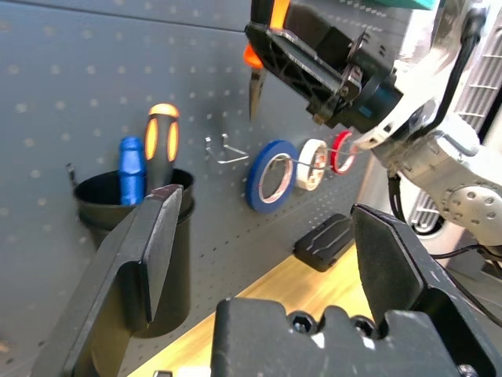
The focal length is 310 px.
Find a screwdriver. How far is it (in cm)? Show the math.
Location: (162, 129)
Opposite edges: (144, 149), (177, 149)
Size in the image = 177 - 144 = 33 px
True size: about 2.5 cm
Distance = focal length * true size / size in the image = 310 * 2.5 / 33 = 23.5 cm
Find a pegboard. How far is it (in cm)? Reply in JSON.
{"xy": [84, 72], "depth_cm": 23.8}
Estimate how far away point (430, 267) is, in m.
0.083
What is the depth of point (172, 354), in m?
0.415
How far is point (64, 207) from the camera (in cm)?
25.4
